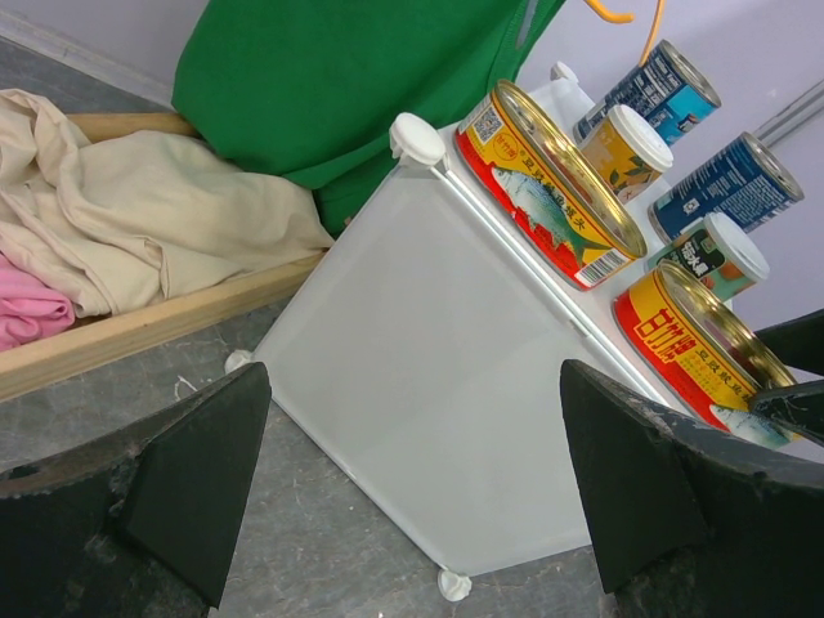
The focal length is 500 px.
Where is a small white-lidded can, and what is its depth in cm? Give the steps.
Location: (713, 247)
Edges: (683, 233), (732, 295)
Size in pixels = sqrt((732 - 683)**2 + (295 - 233)**2) = 79 px
True size ~ 6.3 cm
Distance from the camera = focal length * true size / size in pixels = 500 * 6.3 / 79 = 39.9 cm
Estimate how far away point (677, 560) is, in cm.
7.6
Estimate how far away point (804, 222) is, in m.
0.779
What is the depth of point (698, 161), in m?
0.896
